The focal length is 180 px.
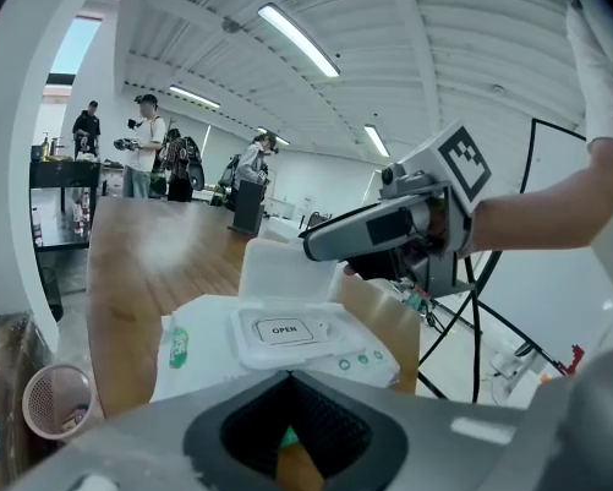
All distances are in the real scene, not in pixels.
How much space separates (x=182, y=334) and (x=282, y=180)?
18.034ft

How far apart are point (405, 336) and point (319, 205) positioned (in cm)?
476.3

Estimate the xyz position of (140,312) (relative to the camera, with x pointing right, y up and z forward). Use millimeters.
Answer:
(-165, -62, 131)

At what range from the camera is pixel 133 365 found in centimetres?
8.4

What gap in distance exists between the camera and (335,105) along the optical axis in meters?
3.090

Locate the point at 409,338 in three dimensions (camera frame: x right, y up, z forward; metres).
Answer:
(0.202, -0.170, 0.308)

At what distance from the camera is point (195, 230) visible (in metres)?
0.431

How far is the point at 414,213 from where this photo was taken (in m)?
0.136

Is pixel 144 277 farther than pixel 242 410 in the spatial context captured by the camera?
Yes

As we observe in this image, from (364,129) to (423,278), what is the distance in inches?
169.93

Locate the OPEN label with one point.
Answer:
[284,331]

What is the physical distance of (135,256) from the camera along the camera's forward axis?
215 mm

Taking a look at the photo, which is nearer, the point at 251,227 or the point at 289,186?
the point at 251,227

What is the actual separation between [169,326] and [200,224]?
457 mm

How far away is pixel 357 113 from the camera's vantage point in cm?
307.4

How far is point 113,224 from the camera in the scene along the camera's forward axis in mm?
281

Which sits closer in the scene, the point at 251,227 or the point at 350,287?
the point at 350,287

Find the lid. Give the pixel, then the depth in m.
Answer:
(282,272), 0.151 m

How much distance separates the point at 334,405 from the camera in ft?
0.197
